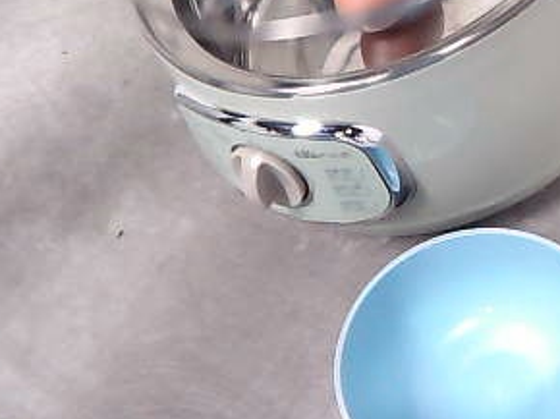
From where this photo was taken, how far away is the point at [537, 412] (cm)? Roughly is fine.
37 cm

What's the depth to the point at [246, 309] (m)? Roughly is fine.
0.47 m

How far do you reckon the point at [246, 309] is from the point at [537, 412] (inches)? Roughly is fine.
7 in

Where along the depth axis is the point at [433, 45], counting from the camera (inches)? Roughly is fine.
13 in

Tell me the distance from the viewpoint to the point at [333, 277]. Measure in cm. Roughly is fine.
46 cm

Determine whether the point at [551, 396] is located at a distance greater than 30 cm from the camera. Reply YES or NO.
YES

